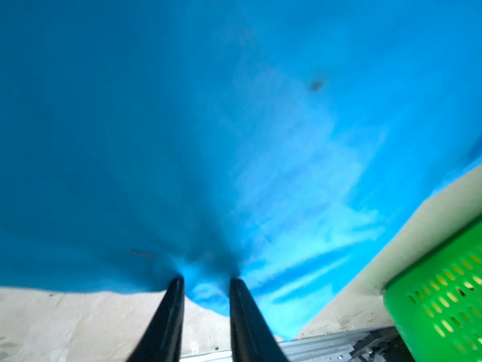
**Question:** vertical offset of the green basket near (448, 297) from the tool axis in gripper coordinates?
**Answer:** 0.074 m down

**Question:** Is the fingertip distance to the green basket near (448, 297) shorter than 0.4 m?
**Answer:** Yes

